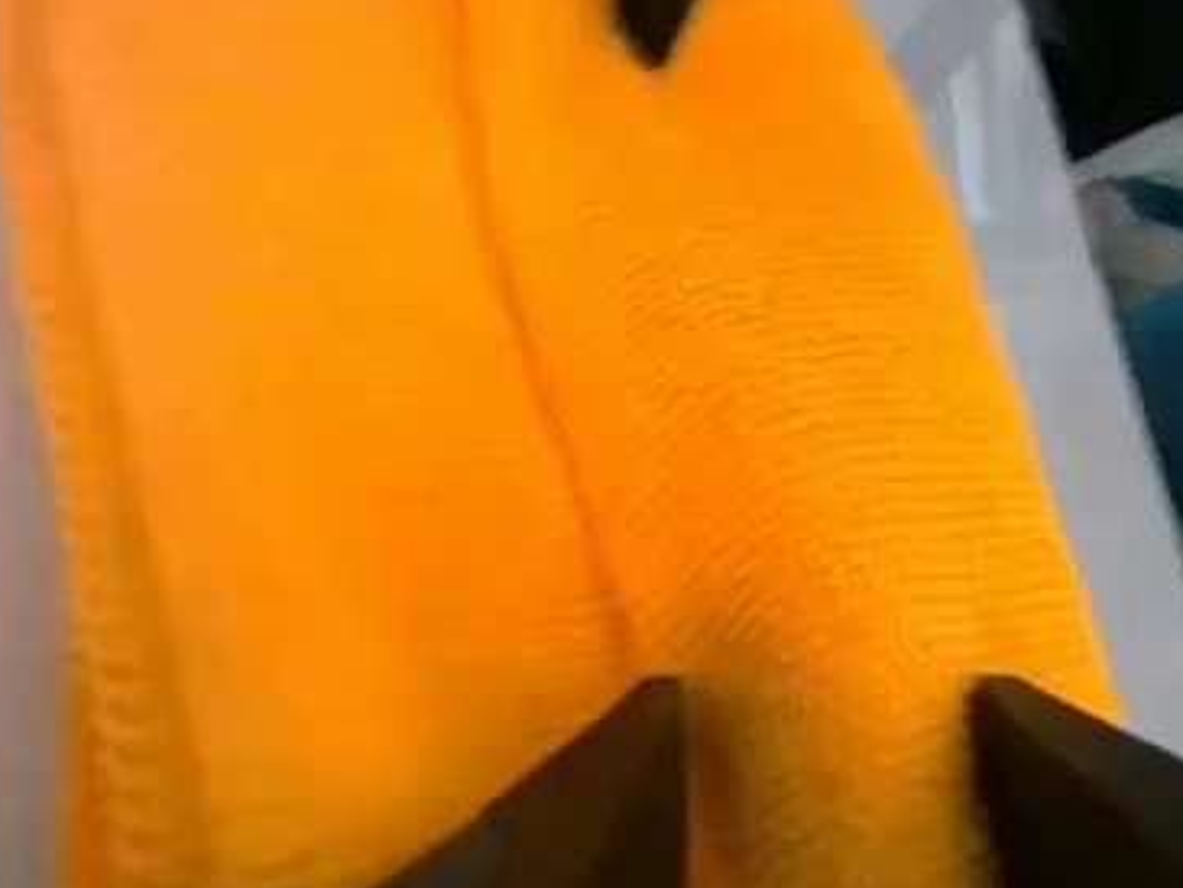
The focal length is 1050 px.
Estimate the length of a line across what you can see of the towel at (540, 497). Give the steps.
Actual size ~ 9.7 cm
Endpoints: (56, 497), (1048, 497)
Size in the image = 1048 - 56 = 992 px
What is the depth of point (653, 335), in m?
0.114
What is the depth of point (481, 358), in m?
0.115
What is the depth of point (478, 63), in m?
0.125
